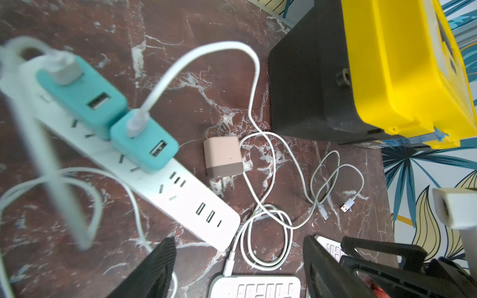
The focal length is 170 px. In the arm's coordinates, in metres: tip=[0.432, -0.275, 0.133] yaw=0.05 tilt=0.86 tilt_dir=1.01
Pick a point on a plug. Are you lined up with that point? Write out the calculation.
Plug: at (82, 91)
Going straight down, the gripper lands at: (189, 218)
Gap right in the image ≈ -0.084 m
Gap up in the image ≈ 0.082 m
Image right, in the arm's axes = (cos(yaw), sin(yaw)) = (cos(0.05), sin(0.05)) = (0.999, 0.050)
Image up, in the arm's axes = (-sin(yaw), cos(yaw)) = (-0.050, 0.999)
Move = gap right * image right + gap up * image up = -0.084 * (0.999, 0.050) + 0.082 * (-0.050, 0.999) = (-0.088, 0.078) m
Target = tip + move = (0.432, -0.275) + (-0.088, 0.078) = (0.344, -0.197) m
Length of the move = sqrt((-0.088)^2 + 0.078^2) = 0.118 m
Lined up (within 0.02 m)? 0.118 >= 0.02, so no
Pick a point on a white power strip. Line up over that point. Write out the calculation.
White power strip: at (239, 286)
Going straight down, the gripper lands at: (189, 218)
Gap right in the image ≈ 0.074 m
Gap up in the image ≈ -0.084 m
Image right, in the arm's axes = (cos(yaw), sin(yaw)) = (cos(0.05), sin(0.05)) = (0.999, 0.050)
Image up, in the arm's axes = (-sin(yaw), cos(yaw)) = (-0.050, 0.999)
Move = gap right * image right + gap up * image up = 0.074 * (0.999, 0.050) + (-0.084) * (-0.050, 0.999) = (0.078, -0.080) m
Target = tip + move = (0.432, -0.275) + (0.078, -0.080) = (0.510, -0.355) m
Length of the move = sqrt(0.078^2 + (-0.080)^2) = 0.112 m
Lined up to begin with (within 0.02 m)? 0.112 >= 0.02, so no
